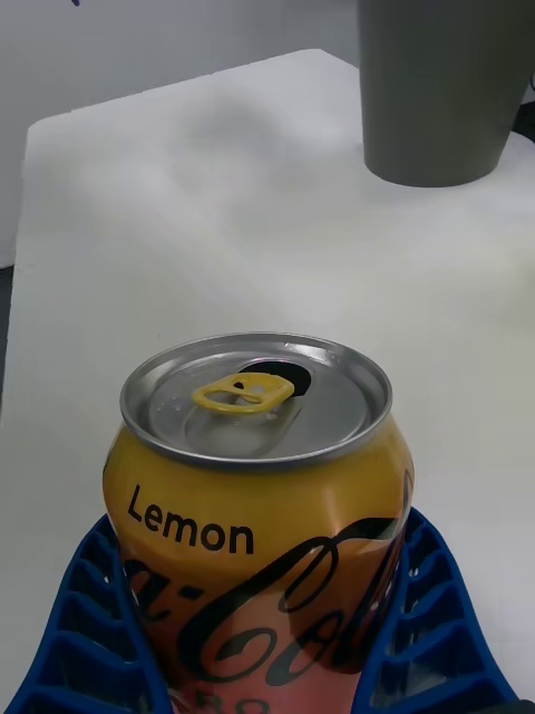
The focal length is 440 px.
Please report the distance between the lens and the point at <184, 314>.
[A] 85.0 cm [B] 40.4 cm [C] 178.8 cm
[B]
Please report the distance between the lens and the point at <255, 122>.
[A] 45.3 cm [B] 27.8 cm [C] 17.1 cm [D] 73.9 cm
[D]
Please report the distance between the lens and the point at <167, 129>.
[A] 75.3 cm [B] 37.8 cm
[A]
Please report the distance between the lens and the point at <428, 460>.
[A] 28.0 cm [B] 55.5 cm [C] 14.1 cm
[A]
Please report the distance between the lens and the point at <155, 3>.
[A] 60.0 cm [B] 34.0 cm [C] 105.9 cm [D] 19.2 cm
[C]
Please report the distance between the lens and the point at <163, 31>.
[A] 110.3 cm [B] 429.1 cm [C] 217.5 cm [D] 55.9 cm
[A]
